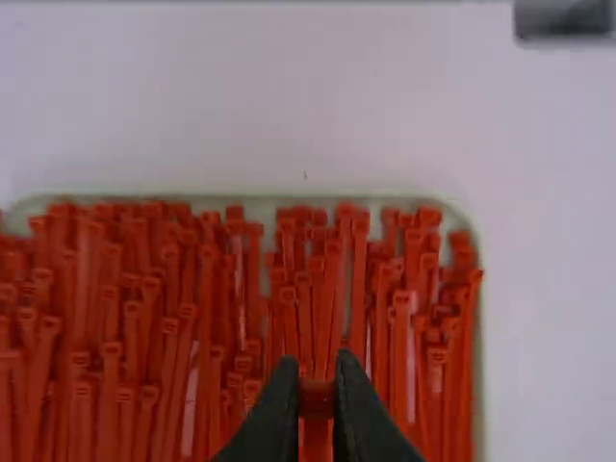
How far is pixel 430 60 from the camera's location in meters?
0.224

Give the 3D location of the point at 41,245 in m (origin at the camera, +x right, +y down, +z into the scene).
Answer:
(-0.147, 0.006, 0.200)

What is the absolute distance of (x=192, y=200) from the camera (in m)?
0.208

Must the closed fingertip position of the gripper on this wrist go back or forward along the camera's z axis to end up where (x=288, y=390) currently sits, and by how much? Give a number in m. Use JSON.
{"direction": "back", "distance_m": 0.024}

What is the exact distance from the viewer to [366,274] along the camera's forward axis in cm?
20.1

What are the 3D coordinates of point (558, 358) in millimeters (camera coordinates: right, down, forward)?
(135, 69, 207)

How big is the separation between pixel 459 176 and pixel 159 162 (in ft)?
0.566

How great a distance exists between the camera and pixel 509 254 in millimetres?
213

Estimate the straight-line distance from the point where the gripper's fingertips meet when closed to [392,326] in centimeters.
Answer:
11.0

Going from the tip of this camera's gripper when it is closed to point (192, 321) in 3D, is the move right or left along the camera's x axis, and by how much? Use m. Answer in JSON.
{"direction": "left", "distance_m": 0.065}

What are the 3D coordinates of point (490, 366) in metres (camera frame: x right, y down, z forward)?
(0.096, 0.073, 0.206)

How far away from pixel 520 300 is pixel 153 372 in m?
0.204

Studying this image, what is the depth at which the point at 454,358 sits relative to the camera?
19.5 centimetres

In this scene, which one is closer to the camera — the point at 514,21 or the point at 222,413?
the point at 222,413

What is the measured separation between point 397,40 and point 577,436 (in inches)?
9.70

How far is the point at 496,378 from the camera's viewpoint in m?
0.206

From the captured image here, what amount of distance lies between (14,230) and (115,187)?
0.056 m

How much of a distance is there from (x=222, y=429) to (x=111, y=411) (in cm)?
5.8

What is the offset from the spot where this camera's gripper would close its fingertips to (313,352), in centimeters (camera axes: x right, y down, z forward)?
(-0.2, 2.8, 10.3)

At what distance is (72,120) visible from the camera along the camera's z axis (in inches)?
8.52

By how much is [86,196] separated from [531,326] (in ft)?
0.841

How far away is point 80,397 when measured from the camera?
0.625 ft

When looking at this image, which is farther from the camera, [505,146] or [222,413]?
[505,146]

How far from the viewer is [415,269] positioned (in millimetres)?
199
